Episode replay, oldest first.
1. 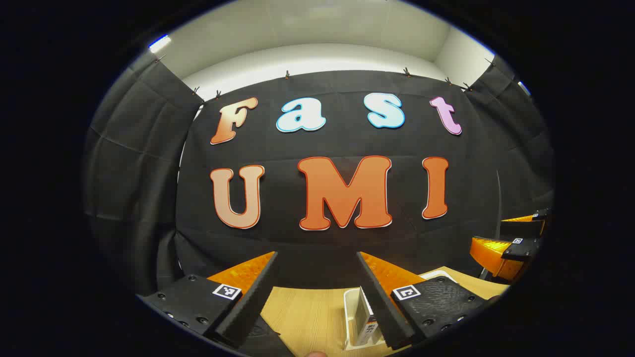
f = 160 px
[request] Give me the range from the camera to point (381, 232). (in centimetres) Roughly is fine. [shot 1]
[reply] 58 cm
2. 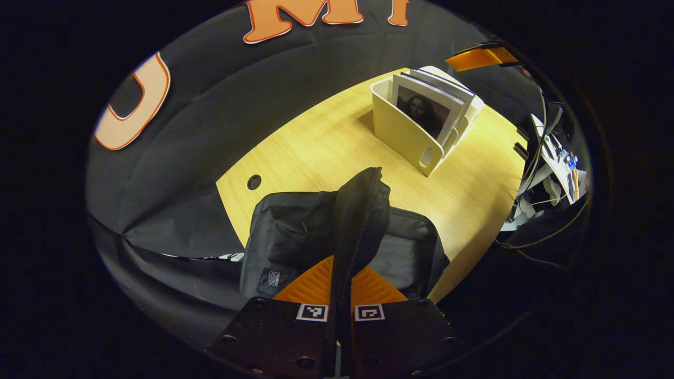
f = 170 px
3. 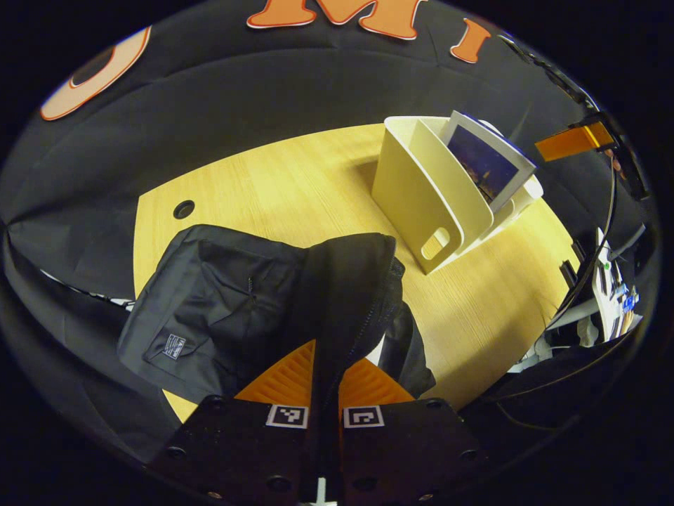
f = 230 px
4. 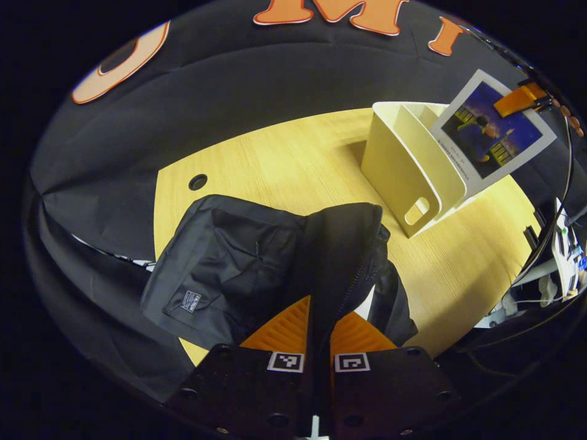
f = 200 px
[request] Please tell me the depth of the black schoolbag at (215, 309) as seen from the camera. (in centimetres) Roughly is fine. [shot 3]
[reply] 28 cm
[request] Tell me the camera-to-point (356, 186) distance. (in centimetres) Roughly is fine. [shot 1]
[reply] 60 cm
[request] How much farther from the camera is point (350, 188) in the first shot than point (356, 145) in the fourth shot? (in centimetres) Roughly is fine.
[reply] 11 cm
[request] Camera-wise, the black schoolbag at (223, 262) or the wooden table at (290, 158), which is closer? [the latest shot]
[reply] the black schoolbag
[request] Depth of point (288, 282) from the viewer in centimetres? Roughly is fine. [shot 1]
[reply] 63 cm
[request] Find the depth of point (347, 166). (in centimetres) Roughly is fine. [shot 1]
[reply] 61 cm
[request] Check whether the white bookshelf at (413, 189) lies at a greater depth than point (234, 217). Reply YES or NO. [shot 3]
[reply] NO
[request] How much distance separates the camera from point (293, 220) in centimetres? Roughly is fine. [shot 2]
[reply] 37 cm
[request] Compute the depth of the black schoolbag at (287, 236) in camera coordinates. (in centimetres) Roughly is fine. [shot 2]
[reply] 35 cm
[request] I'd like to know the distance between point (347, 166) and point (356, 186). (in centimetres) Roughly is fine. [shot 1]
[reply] 10 cm
